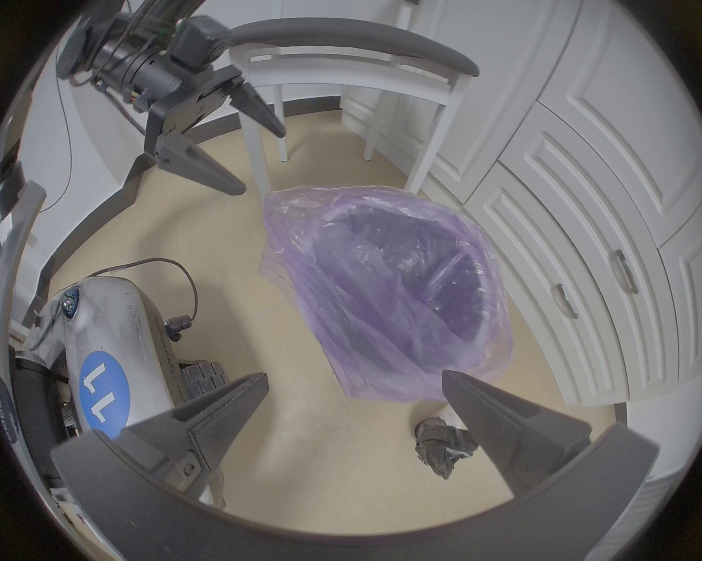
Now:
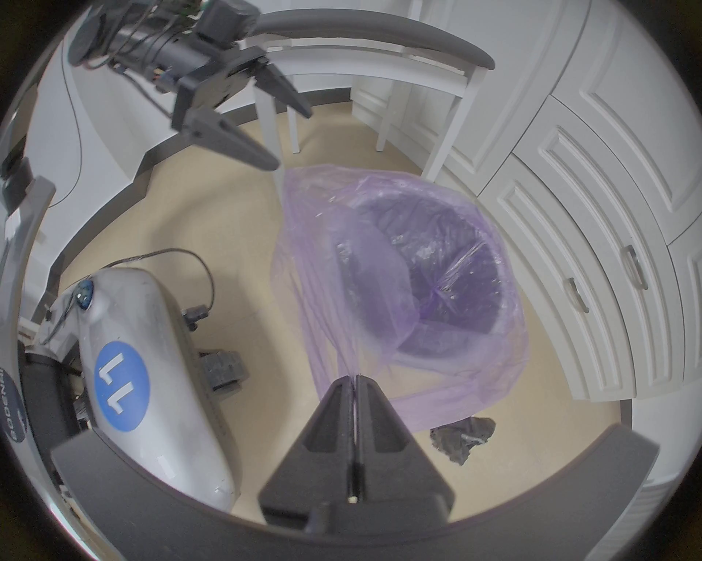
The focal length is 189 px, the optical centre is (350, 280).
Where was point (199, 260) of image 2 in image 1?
[183, 270]
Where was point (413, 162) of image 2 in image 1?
[400, 170]
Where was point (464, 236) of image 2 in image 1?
[445, 246]
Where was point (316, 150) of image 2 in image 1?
[304, 159]
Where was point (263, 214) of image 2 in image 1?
[248, 223]
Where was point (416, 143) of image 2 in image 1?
[404, 151]
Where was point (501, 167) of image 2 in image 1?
[487, 174]
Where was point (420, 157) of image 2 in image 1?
[406, 164]
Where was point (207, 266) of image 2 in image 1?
[191, 277]
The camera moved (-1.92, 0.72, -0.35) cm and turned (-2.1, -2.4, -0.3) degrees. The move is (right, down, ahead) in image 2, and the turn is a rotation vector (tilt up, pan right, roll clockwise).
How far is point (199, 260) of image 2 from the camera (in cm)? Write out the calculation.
In image 1: (183, 270)
Lens distortion: too large to triangulate
Estimated depth ~ 42.5 cm
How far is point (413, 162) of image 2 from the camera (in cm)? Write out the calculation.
In image 1: (400, 170)
Lens distortion: too large to triangulate
Estimated depth ~ 65.9 cm
